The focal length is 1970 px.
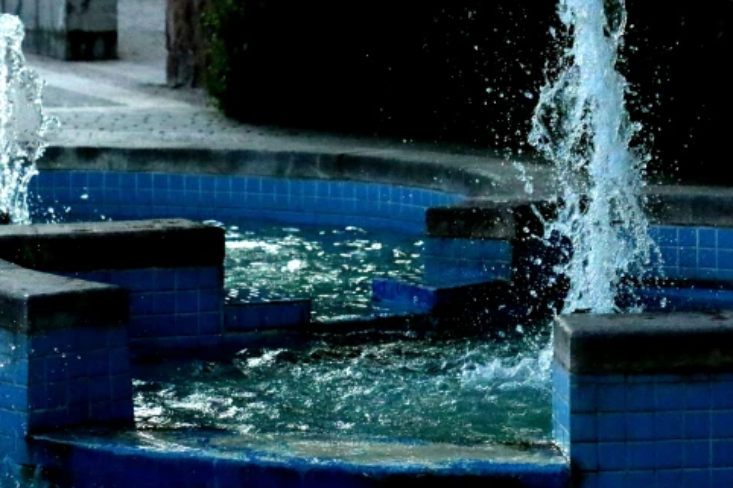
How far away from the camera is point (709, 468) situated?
5030mm

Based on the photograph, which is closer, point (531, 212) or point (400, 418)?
point (400, 418)

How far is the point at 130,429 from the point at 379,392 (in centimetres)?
104

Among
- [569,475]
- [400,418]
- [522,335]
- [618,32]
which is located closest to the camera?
[569,475]

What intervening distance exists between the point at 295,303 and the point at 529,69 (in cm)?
418

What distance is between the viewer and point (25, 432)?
5.30m

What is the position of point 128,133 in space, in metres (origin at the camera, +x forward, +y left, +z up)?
(10.61, 1.28, 0.60)

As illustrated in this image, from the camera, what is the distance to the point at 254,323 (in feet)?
22.8

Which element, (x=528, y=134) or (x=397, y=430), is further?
(x=528, y=134)

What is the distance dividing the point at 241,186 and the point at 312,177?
363 mm

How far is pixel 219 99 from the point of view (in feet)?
38.8

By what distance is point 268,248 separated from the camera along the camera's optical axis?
8.70 m

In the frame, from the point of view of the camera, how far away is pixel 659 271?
7813 mm

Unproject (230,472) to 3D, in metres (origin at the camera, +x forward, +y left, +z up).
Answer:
(5.06, 0.35, -0.59)

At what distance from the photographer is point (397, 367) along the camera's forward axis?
21.4 ft

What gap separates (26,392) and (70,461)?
0.22 meters

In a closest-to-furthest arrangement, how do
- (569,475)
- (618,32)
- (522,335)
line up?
(569,475)
(522,335)
(618,32)

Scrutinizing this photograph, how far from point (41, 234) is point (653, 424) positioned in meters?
2.44

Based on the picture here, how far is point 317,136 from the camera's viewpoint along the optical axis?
11062 mm

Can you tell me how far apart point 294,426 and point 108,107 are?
6.47m

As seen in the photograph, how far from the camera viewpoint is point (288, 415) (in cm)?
593

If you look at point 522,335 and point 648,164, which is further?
point 648,164

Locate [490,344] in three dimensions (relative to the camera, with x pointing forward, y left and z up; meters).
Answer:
(6.91, -0.43, -0.35)
